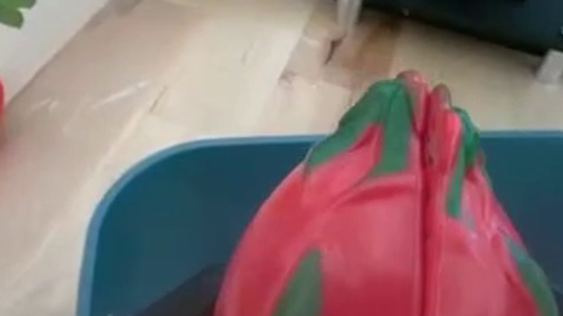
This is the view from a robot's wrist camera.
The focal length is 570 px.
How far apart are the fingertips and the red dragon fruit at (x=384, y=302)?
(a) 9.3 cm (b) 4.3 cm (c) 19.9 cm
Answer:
(b) 4.3 cm
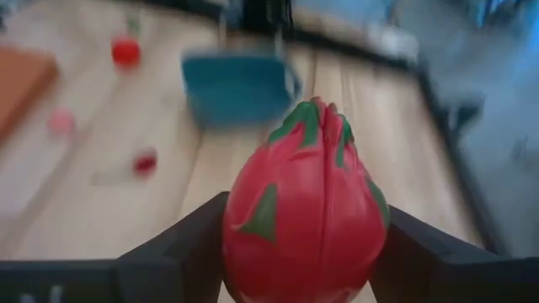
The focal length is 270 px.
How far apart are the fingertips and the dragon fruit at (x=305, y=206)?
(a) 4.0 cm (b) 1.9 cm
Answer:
(a) 4.0 cm
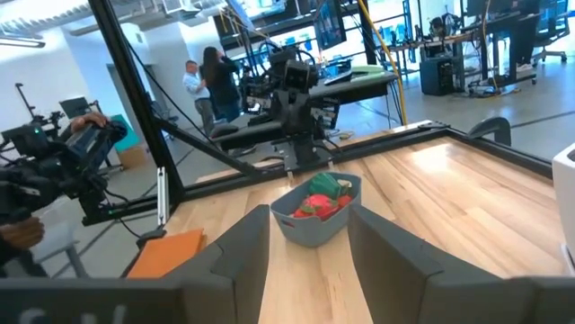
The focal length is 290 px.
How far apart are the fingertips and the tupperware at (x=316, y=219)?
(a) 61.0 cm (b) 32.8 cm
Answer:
(b) 32.8 cm
